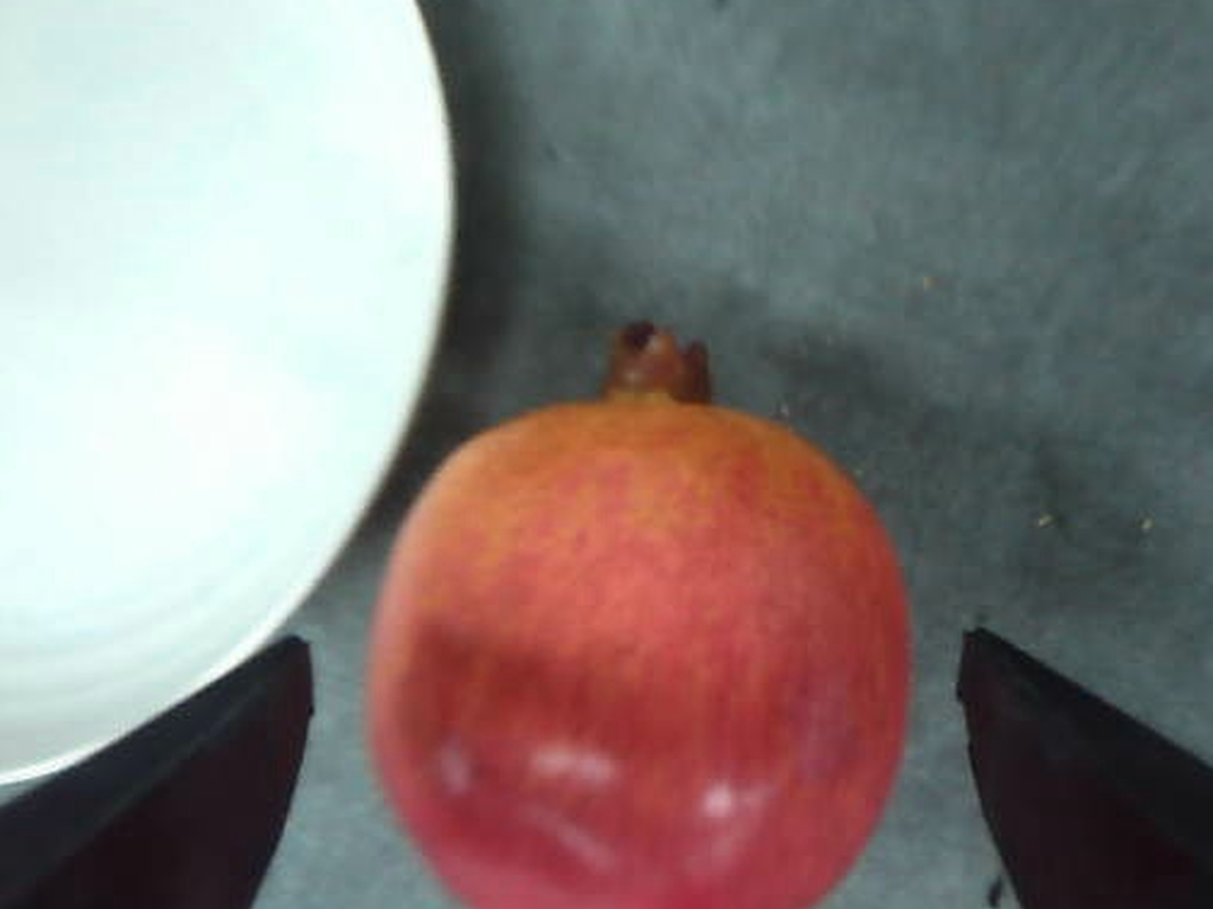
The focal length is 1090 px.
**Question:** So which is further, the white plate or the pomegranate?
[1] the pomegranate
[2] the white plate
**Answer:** [2]

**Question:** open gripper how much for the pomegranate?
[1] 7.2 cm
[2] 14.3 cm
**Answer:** [1]

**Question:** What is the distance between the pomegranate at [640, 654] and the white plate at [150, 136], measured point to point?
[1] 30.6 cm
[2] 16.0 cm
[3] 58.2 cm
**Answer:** [2]

